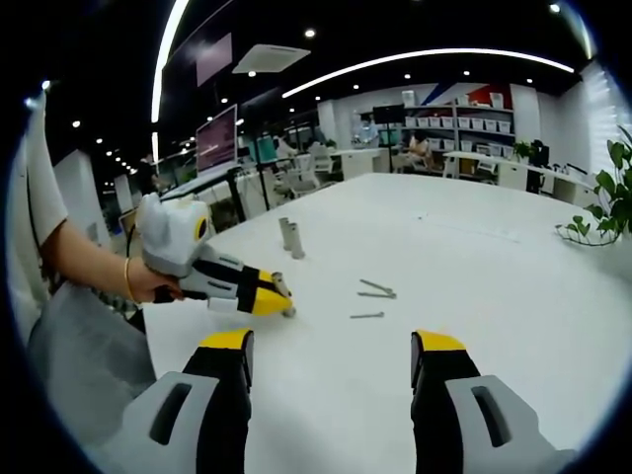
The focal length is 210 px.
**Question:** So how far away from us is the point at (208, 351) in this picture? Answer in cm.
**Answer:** 10.4

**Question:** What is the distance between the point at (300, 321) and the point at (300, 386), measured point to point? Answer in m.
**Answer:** 0.092

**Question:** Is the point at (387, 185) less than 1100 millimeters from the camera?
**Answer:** Yes

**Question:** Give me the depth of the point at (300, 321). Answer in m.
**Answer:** 0.248

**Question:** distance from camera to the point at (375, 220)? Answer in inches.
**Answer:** 19.8

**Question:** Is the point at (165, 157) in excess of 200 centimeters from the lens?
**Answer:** Yes

